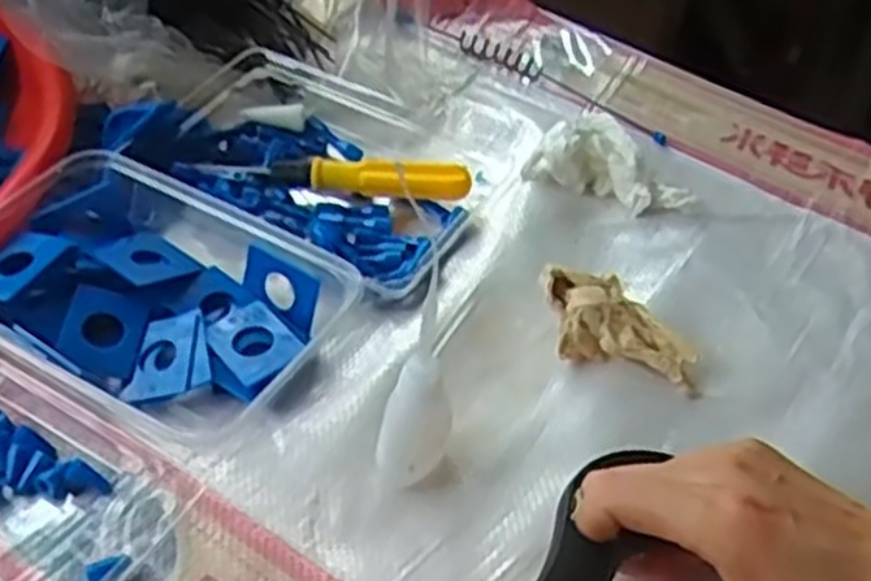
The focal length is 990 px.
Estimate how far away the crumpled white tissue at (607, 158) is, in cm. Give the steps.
Edges: (538, 146), (694, 199)
Real size across the line of sight ≈ 8.8 cm
Apparent size = √((694 - 538)² + (199 - 146)²) = 165 px
Depth = focal length · real size / apparent size = 990 · 8.8 / 165 = 52.8 cm
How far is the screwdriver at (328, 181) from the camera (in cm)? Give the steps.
Edges: (184, 166), (473, 179)
Real size across the line of sight ≈ 14.7 cm
Apparent size = √((473 - 184)² + (179 - 166)²) = 289 px
Depth = focal length · real size / apparent size = 990 · 14.7 / 289 = 50.4 cm
